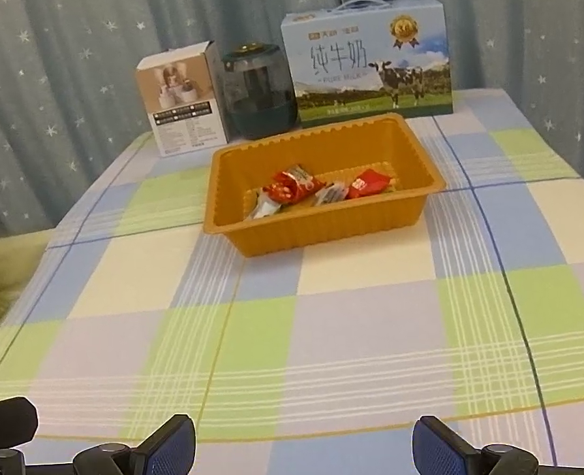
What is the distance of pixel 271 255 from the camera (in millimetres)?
575

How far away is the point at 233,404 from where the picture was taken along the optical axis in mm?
405

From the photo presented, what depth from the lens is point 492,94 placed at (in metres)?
0.887

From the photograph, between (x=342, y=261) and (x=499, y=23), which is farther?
(x=499, y=23)

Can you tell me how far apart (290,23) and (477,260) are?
0.508 meters

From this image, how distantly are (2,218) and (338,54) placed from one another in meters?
1.094

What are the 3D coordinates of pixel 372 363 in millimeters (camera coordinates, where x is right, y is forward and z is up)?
(70, 412, -109)

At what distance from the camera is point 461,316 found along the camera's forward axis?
43.6cm

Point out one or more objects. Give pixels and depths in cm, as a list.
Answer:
- orange plastic tray (410, 144): 60.0 cm

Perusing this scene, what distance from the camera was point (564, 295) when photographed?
1.395 feet

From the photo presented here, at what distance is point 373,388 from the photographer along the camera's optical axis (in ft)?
1.279

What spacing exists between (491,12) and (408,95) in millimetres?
307

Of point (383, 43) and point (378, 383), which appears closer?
point (378, 383)

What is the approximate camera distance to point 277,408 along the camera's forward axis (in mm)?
392

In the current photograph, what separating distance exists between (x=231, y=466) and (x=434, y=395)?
173 mm

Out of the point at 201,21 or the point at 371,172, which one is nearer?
the point at 371,172

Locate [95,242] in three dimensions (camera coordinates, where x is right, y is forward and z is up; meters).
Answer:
(-0.295, 0.698, -0.001)

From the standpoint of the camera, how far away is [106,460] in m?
0.082
